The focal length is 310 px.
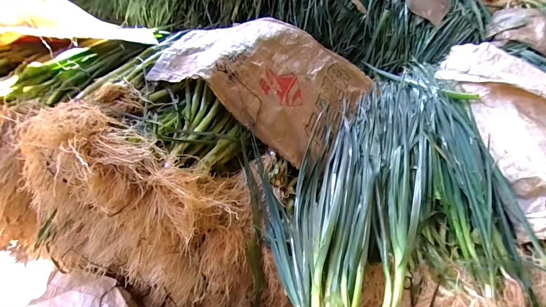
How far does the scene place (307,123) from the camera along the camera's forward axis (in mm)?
689

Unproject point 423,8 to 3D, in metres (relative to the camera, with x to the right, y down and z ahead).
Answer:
(0.601, -0.580, 1.224)

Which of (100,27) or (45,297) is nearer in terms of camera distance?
(45,297)

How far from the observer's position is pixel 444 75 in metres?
0.734

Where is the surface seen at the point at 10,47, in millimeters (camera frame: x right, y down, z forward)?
(-651, -263, 759)

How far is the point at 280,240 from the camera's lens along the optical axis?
1.668 feet

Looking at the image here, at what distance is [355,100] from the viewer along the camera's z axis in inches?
34.90

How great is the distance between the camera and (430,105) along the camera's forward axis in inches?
29.19

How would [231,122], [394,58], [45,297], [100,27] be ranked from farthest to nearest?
[394,58]
[100,27]
[45,297]
[231,122]

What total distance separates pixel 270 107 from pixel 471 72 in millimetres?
457

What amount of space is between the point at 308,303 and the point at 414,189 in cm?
30.6

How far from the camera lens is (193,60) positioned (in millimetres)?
606

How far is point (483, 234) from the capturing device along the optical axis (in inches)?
20.26

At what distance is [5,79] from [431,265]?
925 millimetres

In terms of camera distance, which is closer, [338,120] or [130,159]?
[130,159]

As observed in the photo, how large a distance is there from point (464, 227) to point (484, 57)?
388 mm

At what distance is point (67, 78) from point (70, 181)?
413 mm

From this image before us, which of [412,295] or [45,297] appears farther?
[45,297]

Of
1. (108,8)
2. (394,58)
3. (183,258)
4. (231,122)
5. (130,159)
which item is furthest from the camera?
(108,8)

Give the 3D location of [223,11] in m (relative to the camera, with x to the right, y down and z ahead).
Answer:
(-0.189, -0.545, 1.172)

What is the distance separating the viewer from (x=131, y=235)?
1.742 feet

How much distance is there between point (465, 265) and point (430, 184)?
0.507 ft

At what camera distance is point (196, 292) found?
23.18 inches
